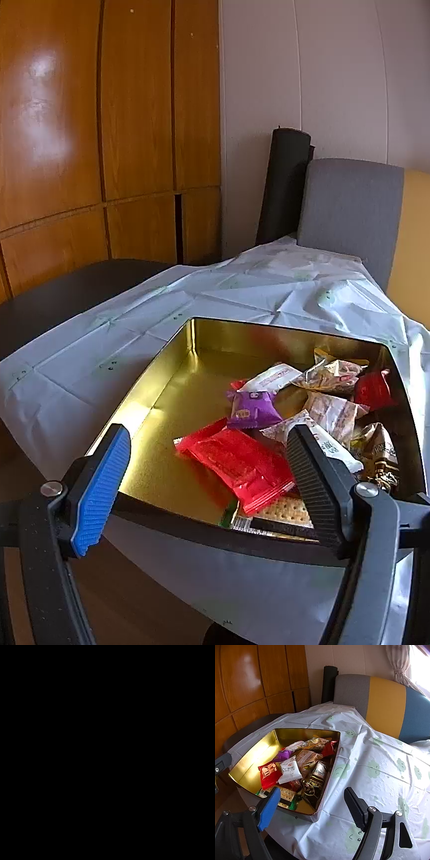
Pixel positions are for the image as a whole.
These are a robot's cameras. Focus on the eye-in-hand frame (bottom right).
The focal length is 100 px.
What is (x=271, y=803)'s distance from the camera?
77mm

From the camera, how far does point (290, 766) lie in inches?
8.66

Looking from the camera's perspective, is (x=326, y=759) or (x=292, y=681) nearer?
(x=326, y=759)

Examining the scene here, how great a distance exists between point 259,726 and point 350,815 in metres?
0.73

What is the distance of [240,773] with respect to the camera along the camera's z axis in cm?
24.1

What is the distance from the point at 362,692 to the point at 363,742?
74.8cm

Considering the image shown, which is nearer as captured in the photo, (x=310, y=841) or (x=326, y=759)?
(x=310, y=841)

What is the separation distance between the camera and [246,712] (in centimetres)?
66.9

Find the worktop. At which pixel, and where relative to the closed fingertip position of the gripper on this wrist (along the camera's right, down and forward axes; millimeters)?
(387, 777), offset (201, 20, 118)

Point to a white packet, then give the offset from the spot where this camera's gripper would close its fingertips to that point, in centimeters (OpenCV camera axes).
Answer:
[289, 771], offset (-5.6, -0.7, 7.6)

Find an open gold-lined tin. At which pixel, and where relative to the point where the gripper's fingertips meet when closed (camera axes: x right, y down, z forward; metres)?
(249, 764), offset (-0.235, -0.010, 0.158)

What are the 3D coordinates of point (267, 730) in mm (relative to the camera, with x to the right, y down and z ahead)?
(-309, -131, 508)

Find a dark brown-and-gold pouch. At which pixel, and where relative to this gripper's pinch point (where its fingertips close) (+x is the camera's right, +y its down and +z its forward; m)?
[318,777], offset (0.003, 0.004, 0.075)

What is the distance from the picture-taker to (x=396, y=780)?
234 mm

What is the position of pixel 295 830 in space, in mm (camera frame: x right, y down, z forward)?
(-49, 150, 149)

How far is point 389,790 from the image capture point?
21.1cm

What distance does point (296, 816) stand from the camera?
0.16m

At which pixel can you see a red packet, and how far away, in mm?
[269, 775], 220 mm

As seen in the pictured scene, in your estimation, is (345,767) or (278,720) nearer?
(345,767)

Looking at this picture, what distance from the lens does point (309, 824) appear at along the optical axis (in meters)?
0.16

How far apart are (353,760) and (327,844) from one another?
0.24 meters

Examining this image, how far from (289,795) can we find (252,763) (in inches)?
8.36
